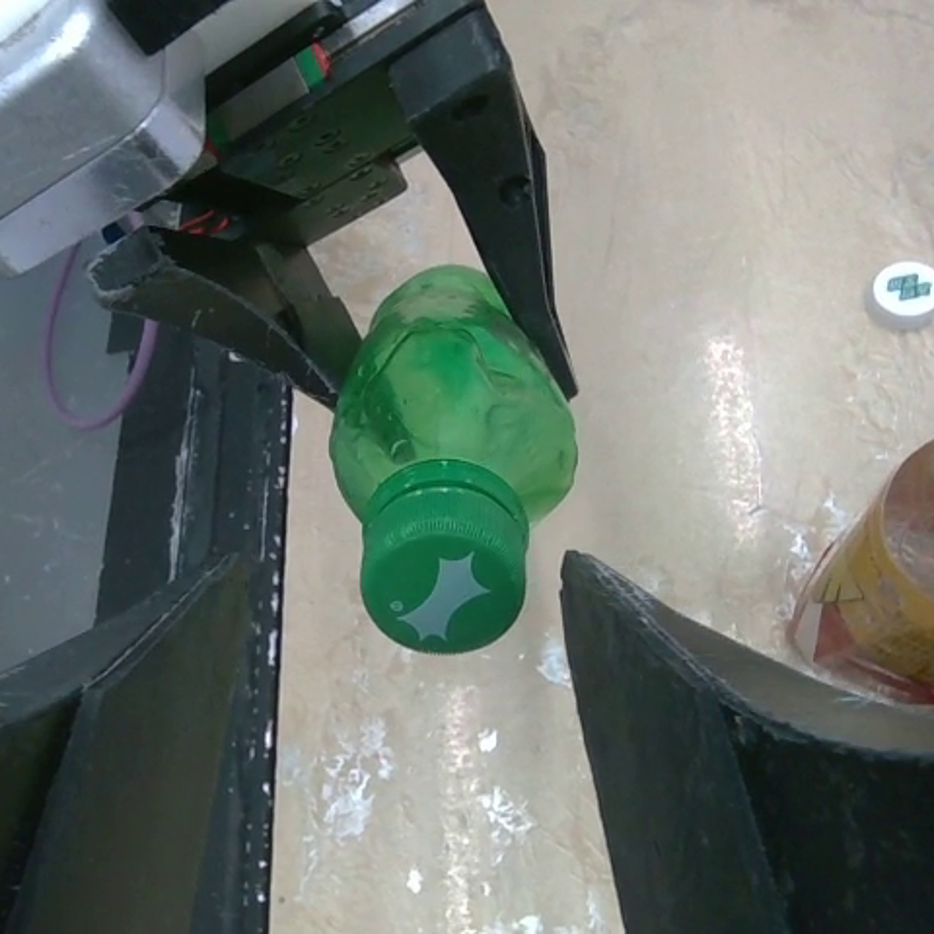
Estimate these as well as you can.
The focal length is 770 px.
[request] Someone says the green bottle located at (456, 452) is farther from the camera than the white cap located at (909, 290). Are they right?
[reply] No.
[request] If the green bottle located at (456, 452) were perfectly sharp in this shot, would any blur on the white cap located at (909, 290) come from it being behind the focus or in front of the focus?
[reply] Behind the focus.
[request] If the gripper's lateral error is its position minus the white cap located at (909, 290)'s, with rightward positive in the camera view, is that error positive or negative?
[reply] Negative.
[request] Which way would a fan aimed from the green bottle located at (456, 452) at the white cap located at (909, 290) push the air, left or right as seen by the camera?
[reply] Right.
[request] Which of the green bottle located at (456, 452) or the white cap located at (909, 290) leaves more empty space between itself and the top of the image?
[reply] The green bottle.
